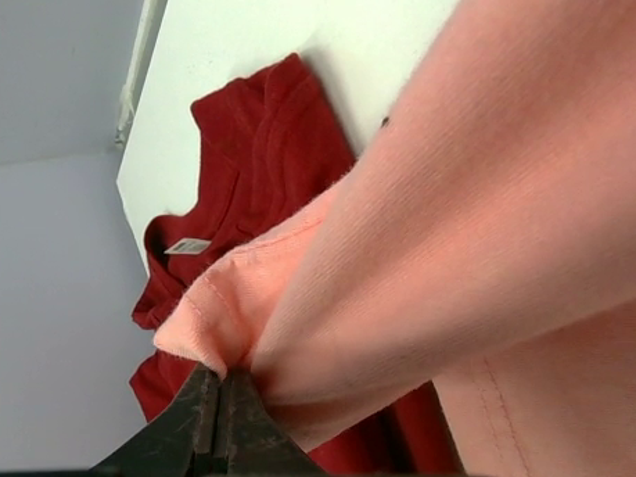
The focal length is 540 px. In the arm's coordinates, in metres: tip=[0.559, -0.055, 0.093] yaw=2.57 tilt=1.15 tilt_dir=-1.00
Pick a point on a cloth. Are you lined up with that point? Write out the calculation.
Cloth: at (496, 255)
Going straight down, the gripper lands at: (405, 320)
Error right in the picture ~ 0.049 m
Error up in the picture ~ 0.046 m
Picture right, in the arm's axes = (cos(yaw), sin(yaw)) = (cos(2.57), sin(2.57)) = (-0.841, 0.541)
Picture up, in the arm's axes = (-sin(yaw), cos(yaw)) = (-0.541, -0.841)
Move = error right * picture right + error up * picture up = 0.049 * (-0.841, 0.541) + 0.046 * (-0.541, -0.841) = (-0.066, -0.012) m
Goal = tip + move = (0.559, -0.055) + (-0.066, -0.012) = (0.493, -0.067) m
Length of the move = sqrt((-0.066)**2 + (-0.012)**2) = 0.067 m
Lined up (within 0.02 m)? 0.067 >= 0.02, so no
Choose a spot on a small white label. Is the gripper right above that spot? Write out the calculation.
Small white label: at (187, 246)
Going straight down, the gripper lands at: (405, 320)
Error right in the picture ~ -0.147 m
Error up in the picture ~ -0.023 m, ignoring height (the point only appears above the landing spot because of the viewpoint)
Picture right, in the arm's axes = (cos(yaw), sin(yaw)) = (cos(2.57), sin(2.57)) = (-0.841, 0.541)
Picture up, in the arm's axes = (-sin(yaw), cos(yaw)) = (-0.541, -0.841)
Move = error right * picture right + error up * picture up = -0.147 * (-0.841, 0.541) + (-0.023) * (-0.541, -0.841) = (0.136, -0.060) m
Goal = tip + move = (0.559, -0.055) + (0.136, -0.060) = (0.695, -0.115) m
Length of the move = sqrt(0.136**2 + (-0.060)**2) = 0.149 m
Lined up (within 0.02 m)? 0.149 >= 0.02, so no
